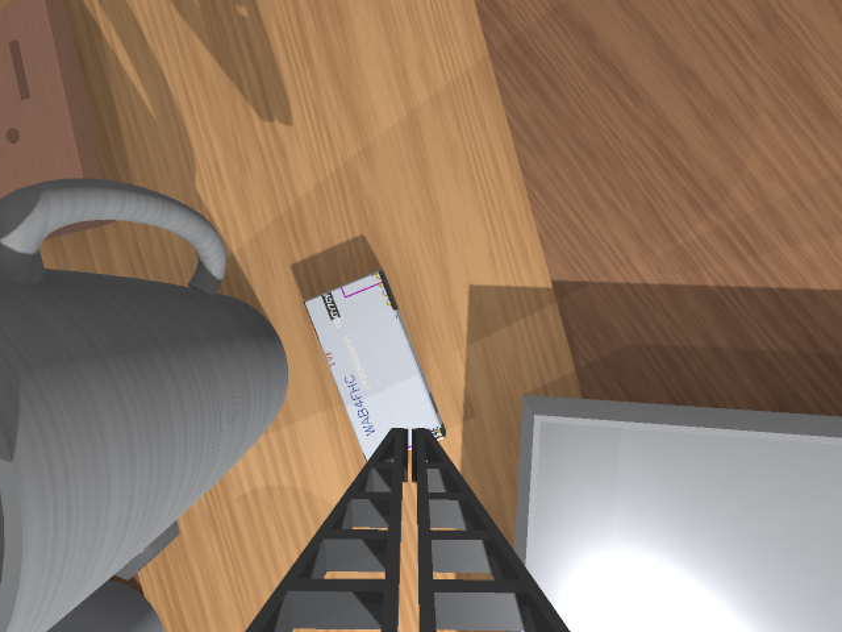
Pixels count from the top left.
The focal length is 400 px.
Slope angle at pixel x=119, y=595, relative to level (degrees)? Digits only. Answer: 78
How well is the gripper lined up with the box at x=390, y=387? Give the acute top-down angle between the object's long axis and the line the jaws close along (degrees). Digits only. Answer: 68
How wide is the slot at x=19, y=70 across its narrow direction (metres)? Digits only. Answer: 0.005
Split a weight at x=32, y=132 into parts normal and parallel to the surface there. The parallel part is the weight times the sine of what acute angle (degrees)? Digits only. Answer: 0
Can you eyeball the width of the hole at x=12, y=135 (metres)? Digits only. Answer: 0.007
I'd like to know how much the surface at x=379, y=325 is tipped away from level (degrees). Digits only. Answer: 0
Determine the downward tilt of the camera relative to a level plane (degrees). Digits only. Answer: 83
